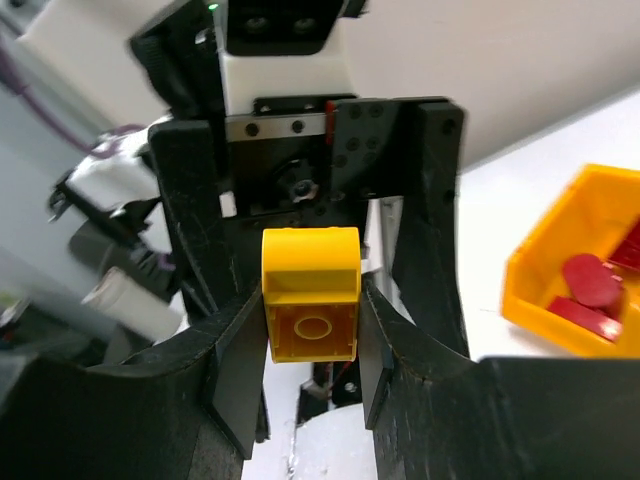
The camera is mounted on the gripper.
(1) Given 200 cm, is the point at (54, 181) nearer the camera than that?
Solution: No.
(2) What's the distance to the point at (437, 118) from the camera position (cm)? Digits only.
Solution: 17.0
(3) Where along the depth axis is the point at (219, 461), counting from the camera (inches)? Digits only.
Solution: 3.2
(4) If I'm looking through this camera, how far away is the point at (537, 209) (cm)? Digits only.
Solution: 51.0
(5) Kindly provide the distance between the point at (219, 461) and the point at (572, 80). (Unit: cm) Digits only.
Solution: 69.9
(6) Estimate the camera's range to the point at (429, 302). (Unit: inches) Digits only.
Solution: 7.4
